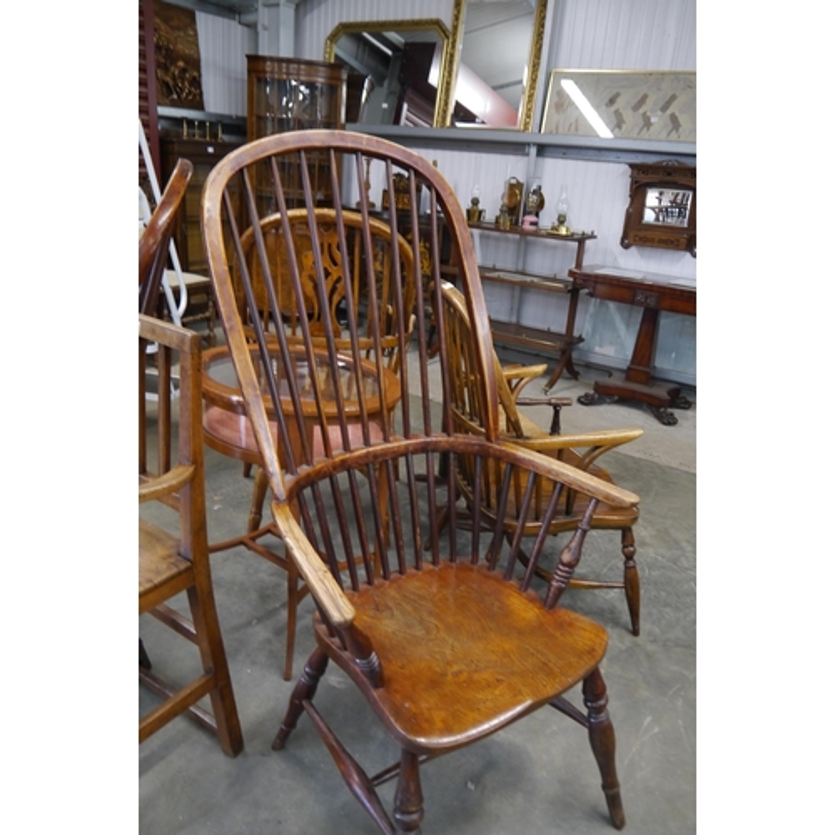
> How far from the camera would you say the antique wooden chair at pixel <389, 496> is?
53.6 inches, roughly.
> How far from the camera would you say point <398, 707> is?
45.0 inches, roughly.
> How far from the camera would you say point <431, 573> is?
54.8 inches, roughly.
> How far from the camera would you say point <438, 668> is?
47.5 inches, roughly.
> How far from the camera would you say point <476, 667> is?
47.7 inches, roughly.
